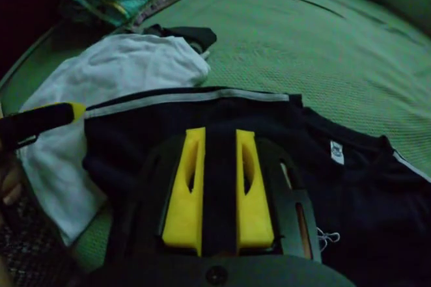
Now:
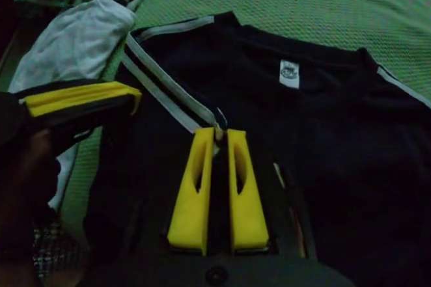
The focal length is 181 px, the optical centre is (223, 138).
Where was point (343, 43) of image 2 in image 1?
[370, 131]
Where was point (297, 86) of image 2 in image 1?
[342, 162]
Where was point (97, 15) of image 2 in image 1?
[174, 56]
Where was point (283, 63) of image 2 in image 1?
[332, 143]
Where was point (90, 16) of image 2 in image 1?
[166, 54]
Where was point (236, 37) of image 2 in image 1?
[302, 117]
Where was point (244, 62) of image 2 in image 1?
[307, 138]
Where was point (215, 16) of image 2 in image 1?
[289, 96]
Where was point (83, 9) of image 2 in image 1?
[153, 42]
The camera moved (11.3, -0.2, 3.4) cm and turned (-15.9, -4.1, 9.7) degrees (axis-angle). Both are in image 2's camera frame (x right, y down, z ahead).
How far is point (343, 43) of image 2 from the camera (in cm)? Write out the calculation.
Same point in image 1: (370, 131)
Lens distortion: too large to triangulate
Depth ≈ 19.7 cm
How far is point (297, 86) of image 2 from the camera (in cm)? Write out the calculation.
Same point in image 1: (342, 162)
Lens distortion: too large to triangulate
Depth ≈ 19.3 cm
